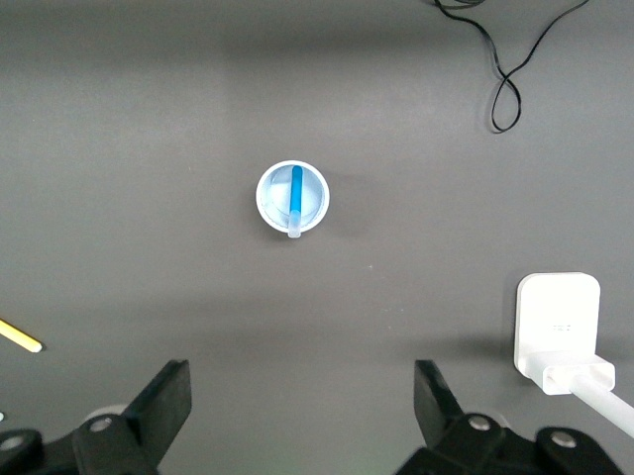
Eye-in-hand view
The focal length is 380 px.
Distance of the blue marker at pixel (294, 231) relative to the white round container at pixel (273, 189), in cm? 11.6 cm
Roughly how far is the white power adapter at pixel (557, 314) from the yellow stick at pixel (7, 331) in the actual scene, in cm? 87.1 cm
